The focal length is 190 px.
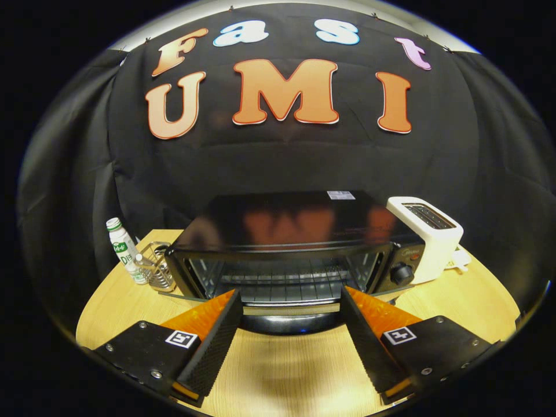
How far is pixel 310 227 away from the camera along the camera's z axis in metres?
0.223

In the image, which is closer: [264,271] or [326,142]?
[264,271]

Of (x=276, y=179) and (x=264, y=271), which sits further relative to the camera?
(x=276, y=179)

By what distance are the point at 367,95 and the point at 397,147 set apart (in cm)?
23.9

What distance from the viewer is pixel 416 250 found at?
0.585 feet

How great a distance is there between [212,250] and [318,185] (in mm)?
513

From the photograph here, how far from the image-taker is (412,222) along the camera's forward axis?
0.301 meters

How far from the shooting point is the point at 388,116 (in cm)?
51.1

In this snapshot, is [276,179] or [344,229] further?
[276,179]

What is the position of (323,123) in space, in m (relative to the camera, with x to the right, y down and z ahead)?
(0.142, -0.318, 0.542)

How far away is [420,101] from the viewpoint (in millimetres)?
465

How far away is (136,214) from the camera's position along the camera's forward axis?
0.756 metres

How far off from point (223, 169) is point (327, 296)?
551 mm

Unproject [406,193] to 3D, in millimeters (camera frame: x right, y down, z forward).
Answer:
(503, -73, 625)

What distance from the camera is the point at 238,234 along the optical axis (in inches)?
8.44

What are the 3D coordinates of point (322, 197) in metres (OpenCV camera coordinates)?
(0.079, -0.024, 0.332)

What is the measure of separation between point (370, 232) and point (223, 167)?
55.5cm

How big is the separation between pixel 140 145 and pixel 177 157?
23.6 centimetres

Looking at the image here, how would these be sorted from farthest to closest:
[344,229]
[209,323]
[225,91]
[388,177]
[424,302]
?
[388,177] → [225,91] → [424,302] → [344,229] → [209,323]

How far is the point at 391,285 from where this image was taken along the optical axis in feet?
0.668

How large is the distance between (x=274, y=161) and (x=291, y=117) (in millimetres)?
178

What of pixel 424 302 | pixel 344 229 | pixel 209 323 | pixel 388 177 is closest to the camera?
pixel 209 323

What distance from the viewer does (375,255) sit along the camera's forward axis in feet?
0.708
